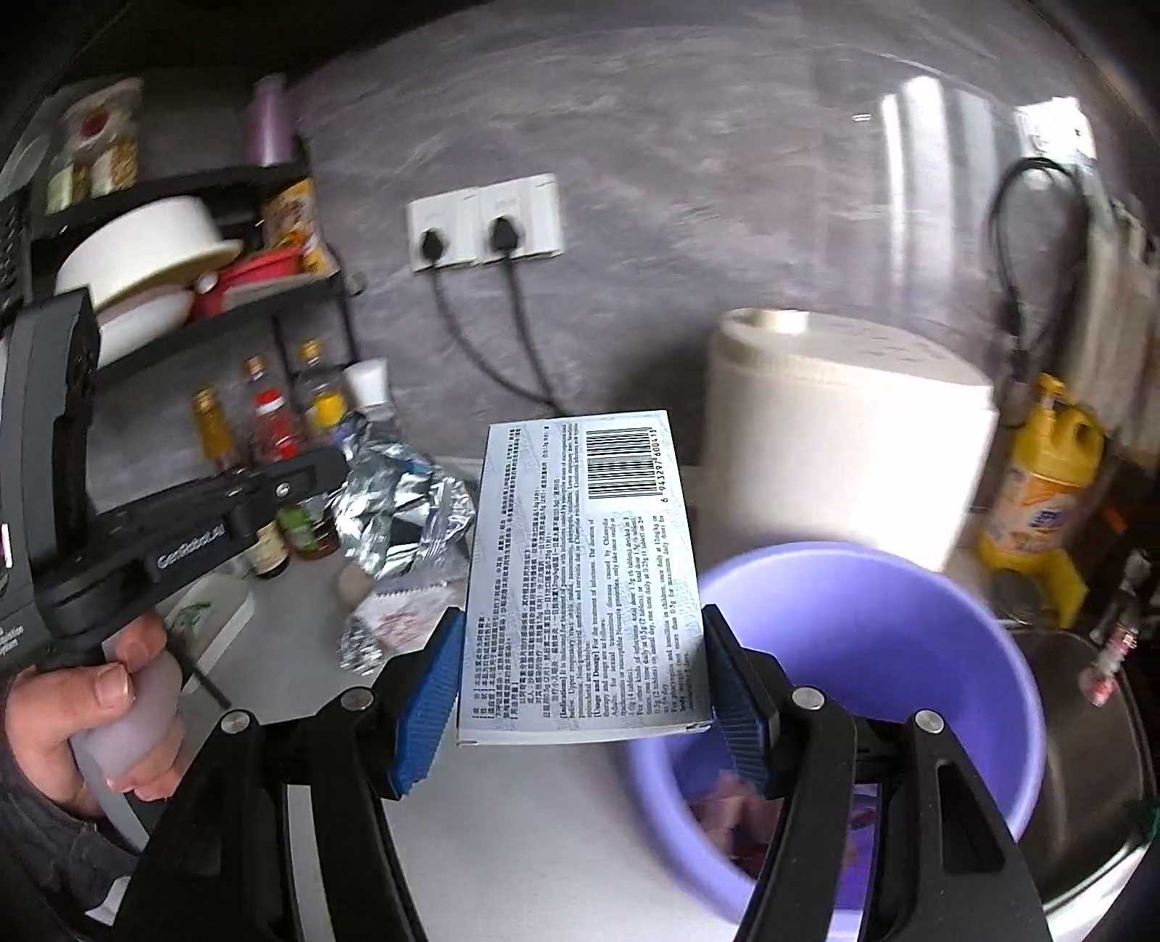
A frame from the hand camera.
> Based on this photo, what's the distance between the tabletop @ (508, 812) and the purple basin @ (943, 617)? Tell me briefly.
Close to 295 millimetres.
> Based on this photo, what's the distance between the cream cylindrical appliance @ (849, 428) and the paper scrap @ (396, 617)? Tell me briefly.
Close to 373 millimetres.
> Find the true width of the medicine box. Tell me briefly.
About 61 millimetres.
